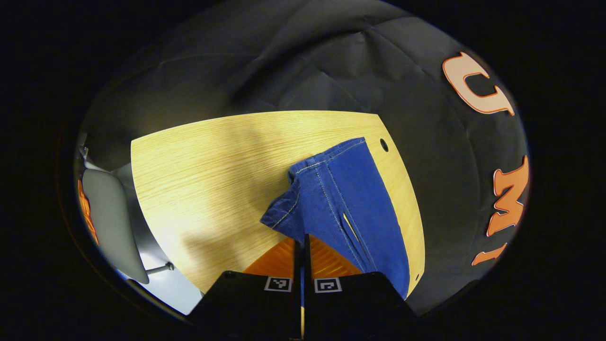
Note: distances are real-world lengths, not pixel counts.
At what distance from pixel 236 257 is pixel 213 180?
0.11m

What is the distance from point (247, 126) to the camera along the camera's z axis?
8.48 inches

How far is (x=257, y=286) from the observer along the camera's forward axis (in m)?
0.06

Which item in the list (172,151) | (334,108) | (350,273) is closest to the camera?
(350,273)

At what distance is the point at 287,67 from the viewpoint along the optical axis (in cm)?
50.5

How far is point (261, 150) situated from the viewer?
0.22 metres

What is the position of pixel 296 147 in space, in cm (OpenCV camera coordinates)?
(-1.0, -5.4, 25.6)

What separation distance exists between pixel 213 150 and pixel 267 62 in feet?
1.68

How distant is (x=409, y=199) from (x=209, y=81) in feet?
3.00

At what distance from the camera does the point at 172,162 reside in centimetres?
13.8

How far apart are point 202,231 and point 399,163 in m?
0.69

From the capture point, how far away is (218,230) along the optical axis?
148mm

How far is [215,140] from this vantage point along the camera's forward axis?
18.1 cm

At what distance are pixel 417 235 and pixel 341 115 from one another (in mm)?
684

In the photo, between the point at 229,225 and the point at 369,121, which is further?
the point at 369,121

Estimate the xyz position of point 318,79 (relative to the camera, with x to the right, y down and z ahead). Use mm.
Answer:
(80, -530, 603)

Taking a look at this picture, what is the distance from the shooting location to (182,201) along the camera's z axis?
0.442ft

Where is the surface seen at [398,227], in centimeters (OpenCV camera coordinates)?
(30.2, 18.8, 38.0)

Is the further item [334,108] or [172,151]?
[334,108]

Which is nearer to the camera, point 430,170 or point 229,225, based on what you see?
point 229,225

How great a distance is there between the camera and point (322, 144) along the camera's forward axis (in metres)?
0.29

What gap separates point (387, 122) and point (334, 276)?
0.69 m

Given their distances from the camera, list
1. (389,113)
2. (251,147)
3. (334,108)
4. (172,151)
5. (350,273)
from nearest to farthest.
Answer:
(350,273) < (172,151) < (251,147) < (389,113) < (334,108)
